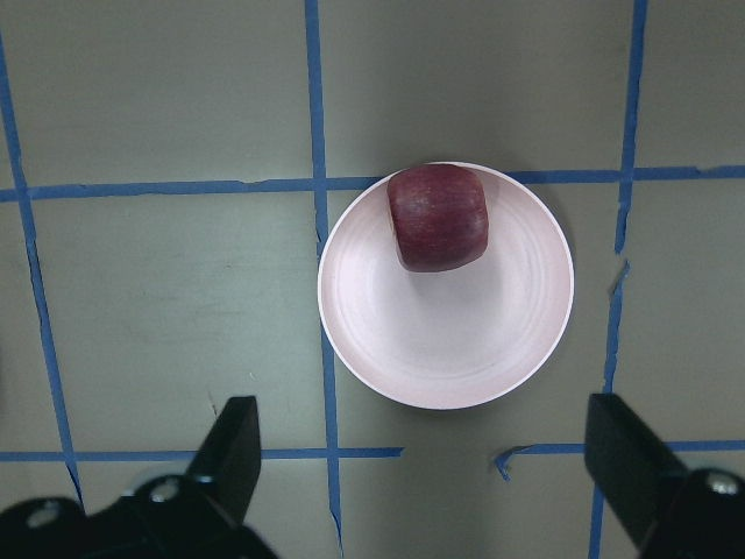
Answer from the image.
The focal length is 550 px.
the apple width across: 6.2 cm
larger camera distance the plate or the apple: The plate
